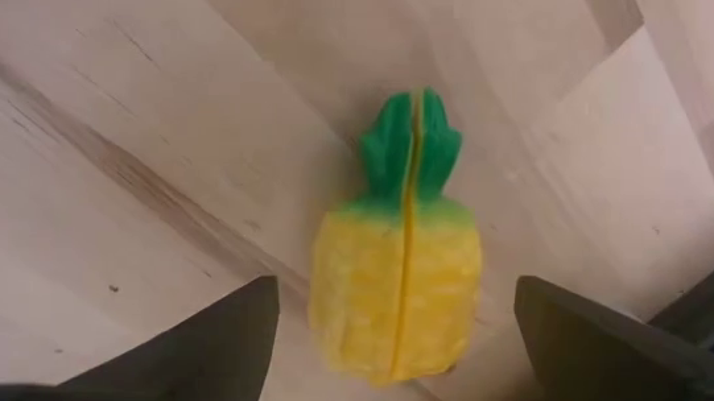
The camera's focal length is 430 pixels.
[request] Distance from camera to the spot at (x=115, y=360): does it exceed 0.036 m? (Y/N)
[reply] Y.
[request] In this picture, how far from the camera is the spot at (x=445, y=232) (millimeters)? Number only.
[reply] 109
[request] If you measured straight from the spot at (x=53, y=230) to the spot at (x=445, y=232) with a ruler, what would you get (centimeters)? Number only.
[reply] 11
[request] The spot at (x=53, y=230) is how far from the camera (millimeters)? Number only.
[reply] 125
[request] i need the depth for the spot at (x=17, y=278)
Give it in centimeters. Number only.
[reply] 13
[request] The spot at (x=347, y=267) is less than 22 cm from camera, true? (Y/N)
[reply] Y.
